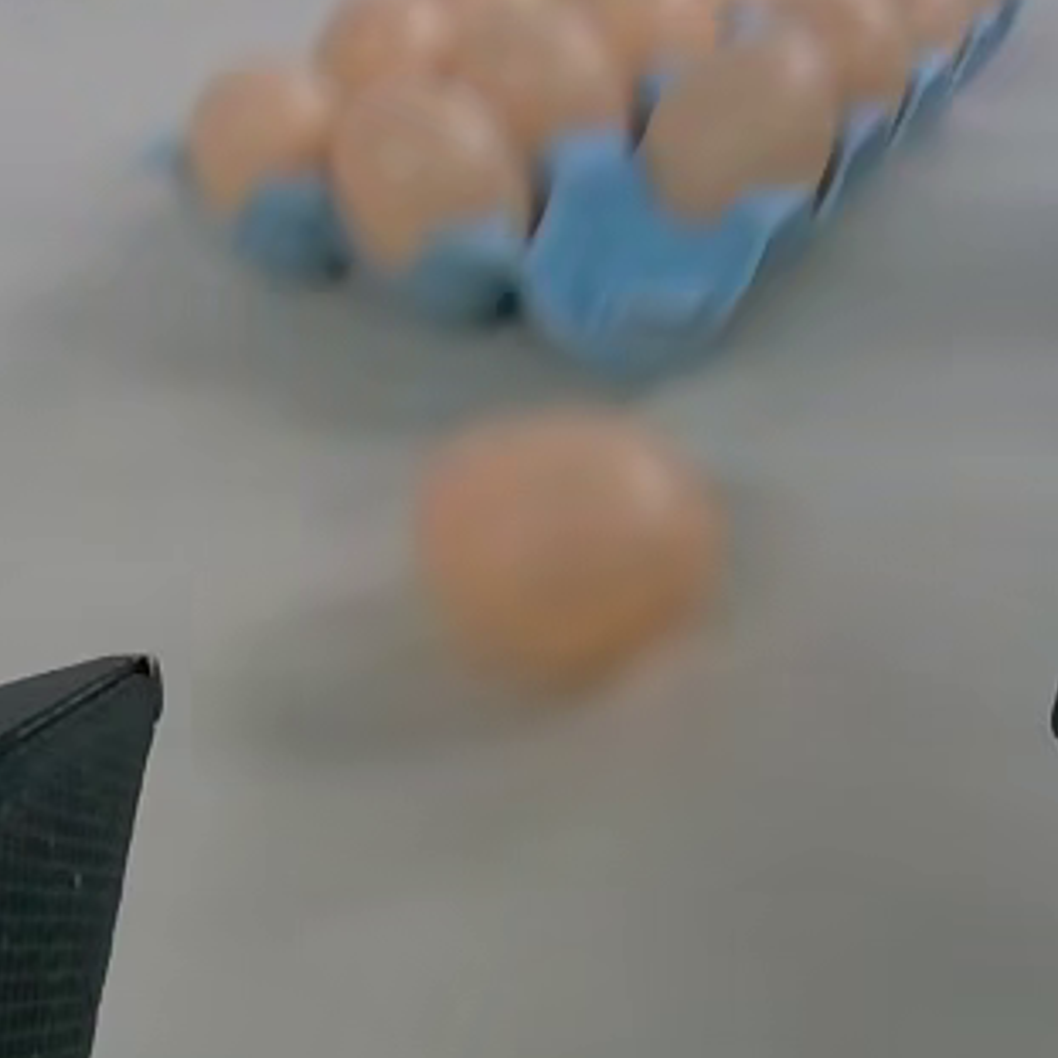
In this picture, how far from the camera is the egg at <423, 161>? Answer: 0.269 meters.
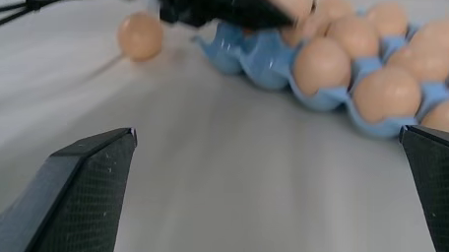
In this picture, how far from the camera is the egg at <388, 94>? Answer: 0.245 meters.
